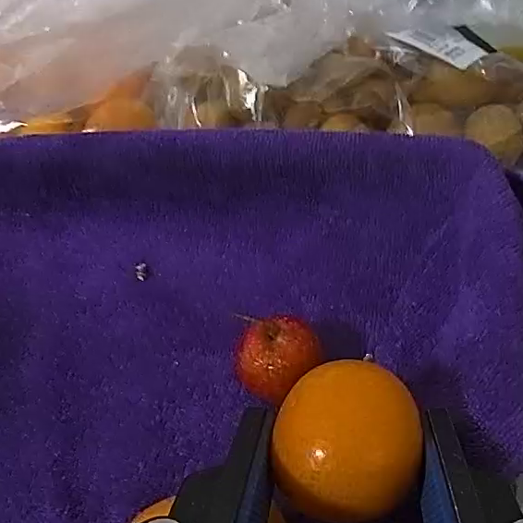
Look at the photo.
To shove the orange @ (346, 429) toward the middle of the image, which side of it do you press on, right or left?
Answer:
Right.
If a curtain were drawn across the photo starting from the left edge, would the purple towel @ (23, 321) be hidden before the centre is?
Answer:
Yes.
